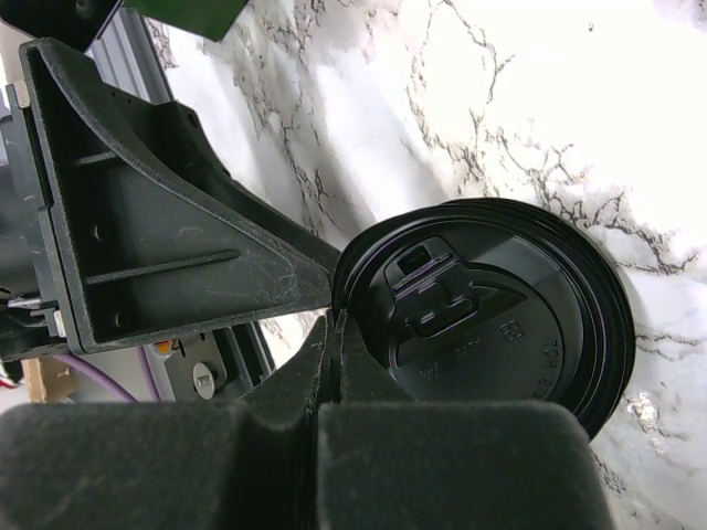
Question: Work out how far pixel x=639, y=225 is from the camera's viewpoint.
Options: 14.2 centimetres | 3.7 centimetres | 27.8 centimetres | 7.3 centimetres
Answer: 14.2 centimetres

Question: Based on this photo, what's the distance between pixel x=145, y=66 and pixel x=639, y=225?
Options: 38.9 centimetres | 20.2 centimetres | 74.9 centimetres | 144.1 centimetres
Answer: 38.9 centimetres

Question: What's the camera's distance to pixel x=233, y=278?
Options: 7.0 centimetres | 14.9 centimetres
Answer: 14.9 centimetres

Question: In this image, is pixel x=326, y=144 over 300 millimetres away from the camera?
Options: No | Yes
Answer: No

